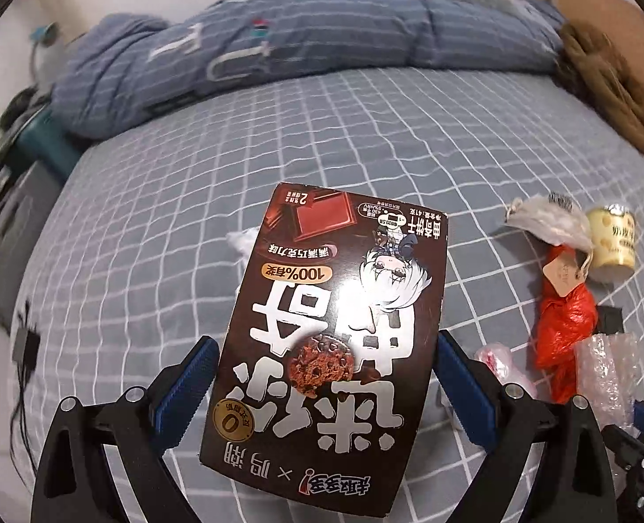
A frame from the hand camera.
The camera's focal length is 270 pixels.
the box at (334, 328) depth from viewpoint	109 millimeters
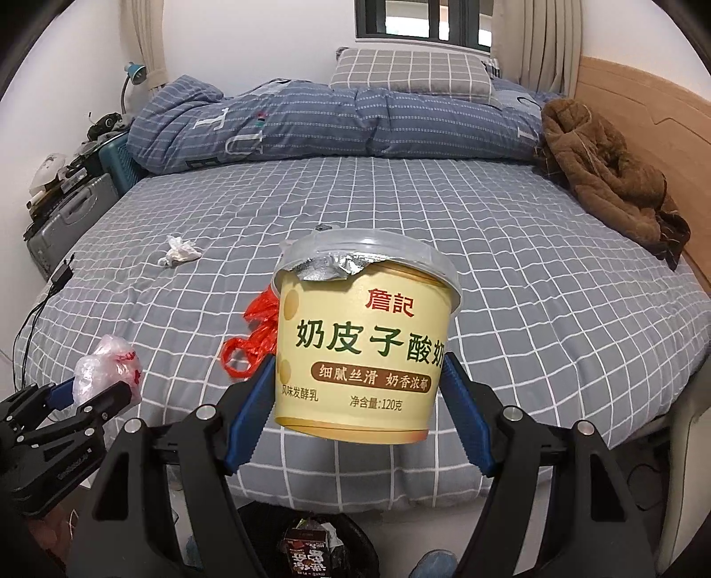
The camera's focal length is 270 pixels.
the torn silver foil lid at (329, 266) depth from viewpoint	91 millimeters
